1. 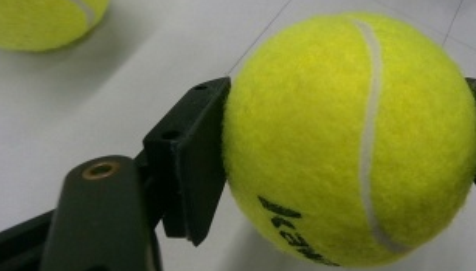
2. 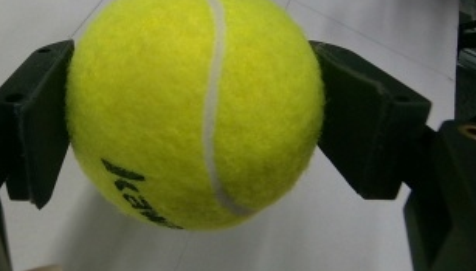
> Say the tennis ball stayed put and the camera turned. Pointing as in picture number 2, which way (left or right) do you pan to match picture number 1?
left
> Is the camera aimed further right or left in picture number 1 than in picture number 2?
left
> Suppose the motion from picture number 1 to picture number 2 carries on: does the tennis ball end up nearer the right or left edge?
left
